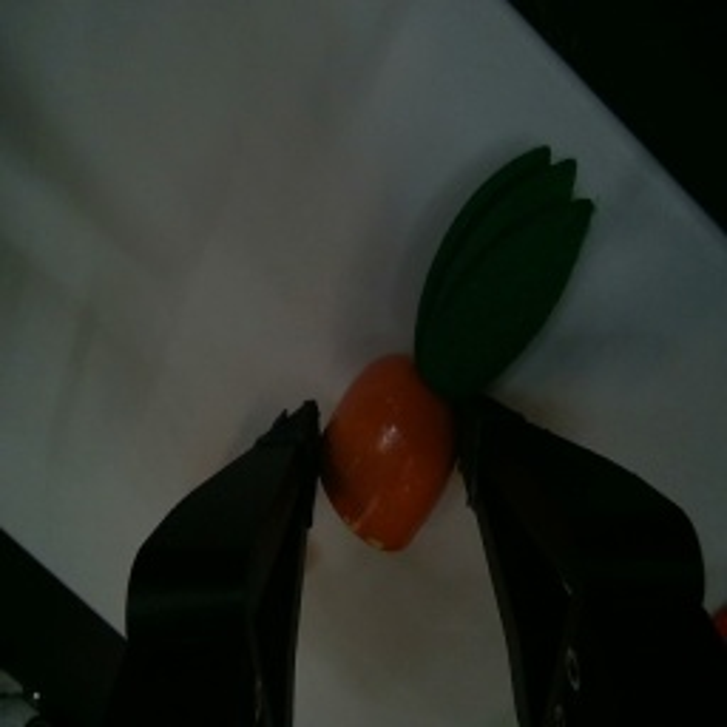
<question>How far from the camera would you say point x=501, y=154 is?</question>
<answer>Maybe 0.116 m.</answer>
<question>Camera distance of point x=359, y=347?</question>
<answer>Its depth is about 0.142 m.</answer>
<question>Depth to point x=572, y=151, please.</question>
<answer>Its depth is about 0.113 m.</answer>
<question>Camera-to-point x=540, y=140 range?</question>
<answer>Roughly 0.113 m from the viewpoint.</answer>
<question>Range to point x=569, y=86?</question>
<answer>Its depth is about 0.110 m.</answer>
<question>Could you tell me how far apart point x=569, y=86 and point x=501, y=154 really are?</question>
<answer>0.020 m</answer>
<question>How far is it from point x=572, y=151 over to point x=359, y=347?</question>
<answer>Around 0.072 m, point to point.</answer>
